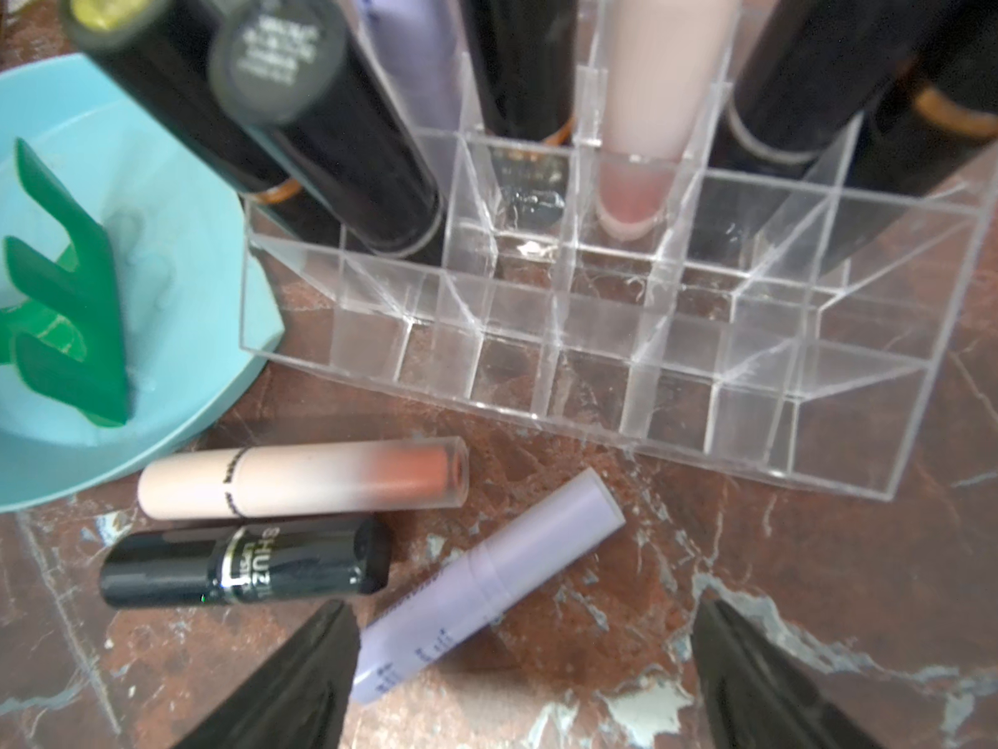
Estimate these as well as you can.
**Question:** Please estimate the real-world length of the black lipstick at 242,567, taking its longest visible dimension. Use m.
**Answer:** ~0.078 metres

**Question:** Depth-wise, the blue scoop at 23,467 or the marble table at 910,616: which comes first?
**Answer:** the marble table

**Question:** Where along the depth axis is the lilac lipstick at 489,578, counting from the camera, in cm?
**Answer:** ~10.8 centimetres

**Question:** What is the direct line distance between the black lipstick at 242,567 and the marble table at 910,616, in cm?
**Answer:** ~17.6 centimetres

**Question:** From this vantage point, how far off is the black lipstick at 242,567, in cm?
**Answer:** ~11.1 centimetres

